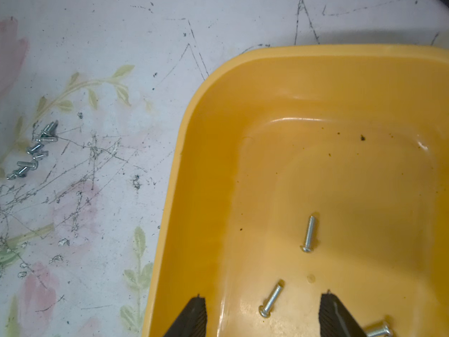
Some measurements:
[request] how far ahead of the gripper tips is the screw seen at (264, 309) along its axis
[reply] 0.052 metres
